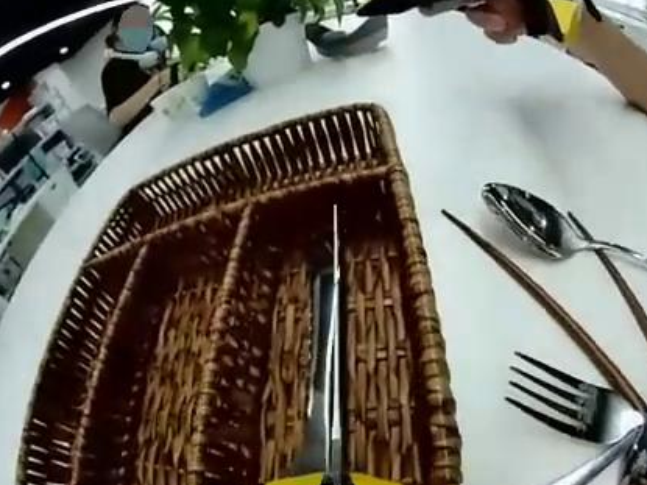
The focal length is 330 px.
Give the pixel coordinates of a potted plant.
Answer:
[237, 7]

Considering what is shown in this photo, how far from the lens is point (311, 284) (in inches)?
7.10

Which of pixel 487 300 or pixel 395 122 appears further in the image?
pixel 395 122

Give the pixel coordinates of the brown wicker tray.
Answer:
[423,378]

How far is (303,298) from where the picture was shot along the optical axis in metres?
0.176

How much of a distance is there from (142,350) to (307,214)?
13.0cm

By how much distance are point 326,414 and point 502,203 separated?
0.139m

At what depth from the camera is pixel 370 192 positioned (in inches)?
6.77

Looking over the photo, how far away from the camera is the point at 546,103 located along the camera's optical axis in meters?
0.275

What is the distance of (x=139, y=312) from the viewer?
0.590 ft

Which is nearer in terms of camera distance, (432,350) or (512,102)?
(432,350)

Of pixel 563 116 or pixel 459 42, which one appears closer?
pixel 563 116

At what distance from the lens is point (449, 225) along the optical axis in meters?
0.190

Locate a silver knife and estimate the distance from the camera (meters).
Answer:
(329, 362), 0.144 meters

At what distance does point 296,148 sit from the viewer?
256 mm

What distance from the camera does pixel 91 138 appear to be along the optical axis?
123.8 centimetres

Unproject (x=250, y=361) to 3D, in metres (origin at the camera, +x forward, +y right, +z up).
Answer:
(0.141, -0.034, -0.053)

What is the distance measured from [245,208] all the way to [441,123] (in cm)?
20.4

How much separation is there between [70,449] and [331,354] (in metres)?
0.203

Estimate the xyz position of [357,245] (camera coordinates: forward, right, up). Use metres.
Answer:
(0.188, 0.020, -0.002)
